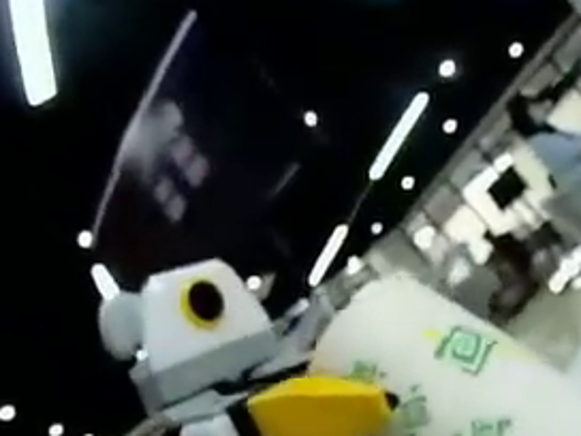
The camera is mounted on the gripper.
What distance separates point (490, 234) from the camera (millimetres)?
5135mm.

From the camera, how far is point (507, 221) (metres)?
4.992m.

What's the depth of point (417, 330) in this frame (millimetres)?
124mm.

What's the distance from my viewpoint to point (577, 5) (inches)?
162.6in.

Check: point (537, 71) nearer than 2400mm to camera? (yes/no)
No.

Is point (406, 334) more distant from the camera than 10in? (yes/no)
No.

